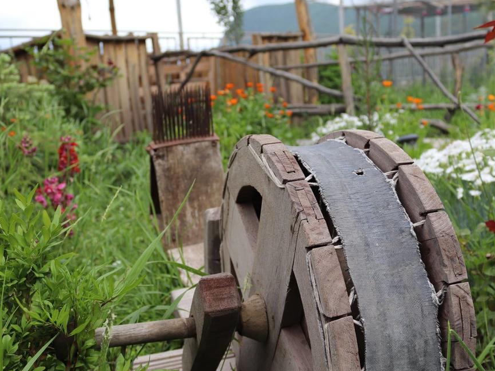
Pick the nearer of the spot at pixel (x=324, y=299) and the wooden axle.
The spot at pixel (x=324, y=299) is closest.
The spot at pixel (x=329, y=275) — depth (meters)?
Approximately 1.2 m.
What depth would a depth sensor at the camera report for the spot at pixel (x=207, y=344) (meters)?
The spot at pixel (x=207, y=344) sits about 1.5 m away.
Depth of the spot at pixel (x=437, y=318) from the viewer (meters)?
Maybe 1.3 m.
